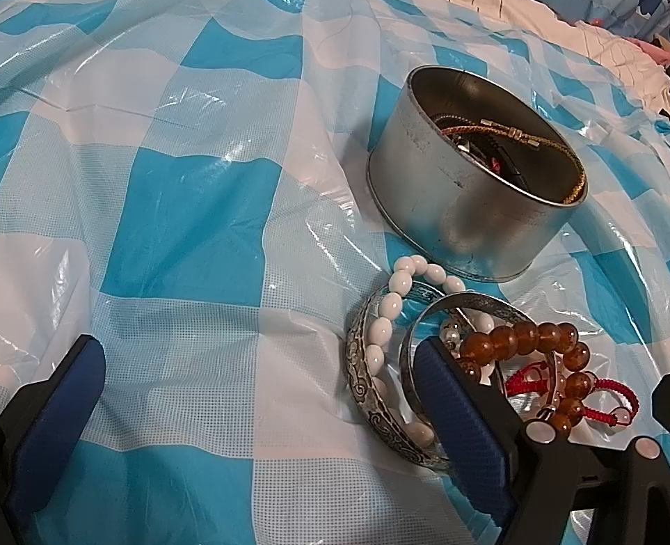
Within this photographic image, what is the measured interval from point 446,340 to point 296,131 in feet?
0.253

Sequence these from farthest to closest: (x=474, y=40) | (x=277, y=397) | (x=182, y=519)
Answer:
(x=474, y=40)
(x=277, y=397)
(x=182, y=519)

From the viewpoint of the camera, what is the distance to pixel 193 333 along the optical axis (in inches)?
3.87

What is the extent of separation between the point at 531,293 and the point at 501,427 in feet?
0.291

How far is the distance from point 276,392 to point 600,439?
107 mm

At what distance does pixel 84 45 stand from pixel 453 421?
156 millimetres

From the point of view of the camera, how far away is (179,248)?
10.8cm

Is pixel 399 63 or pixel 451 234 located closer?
pixel 451 234

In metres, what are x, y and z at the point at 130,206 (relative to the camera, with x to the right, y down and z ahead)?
(-0.055, -0.018, 0.109)

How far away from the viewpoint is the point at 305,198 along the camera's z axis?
12.5 centimetres

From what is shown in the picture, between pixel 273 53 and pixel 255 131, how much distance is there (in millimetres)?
51

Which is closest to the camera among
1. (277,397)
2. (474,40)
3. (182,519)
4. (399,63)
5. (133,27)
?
(182,519)

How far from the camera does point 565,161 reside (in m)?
0.151

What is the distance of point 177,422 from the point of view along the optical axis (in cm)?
8.4

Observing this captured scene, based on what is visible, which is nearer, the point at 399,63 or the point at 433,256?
the point at 433,256

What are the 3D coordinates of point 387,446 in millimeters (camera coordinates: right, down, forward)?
(13, 41, 97)

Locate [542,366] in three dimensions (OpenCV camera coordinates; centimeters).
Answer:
(6.6, 3.0, 12.4)

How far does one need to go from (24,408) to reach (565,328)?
0.137 meters

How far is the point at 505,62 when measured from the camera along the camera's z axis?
29.0cm

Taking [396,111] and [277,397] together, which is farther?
[396,111]

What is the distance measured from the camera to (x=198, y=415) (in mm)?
86

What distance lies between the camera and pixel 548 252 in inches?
6.48

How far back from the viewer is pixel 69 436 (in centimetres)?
6.9
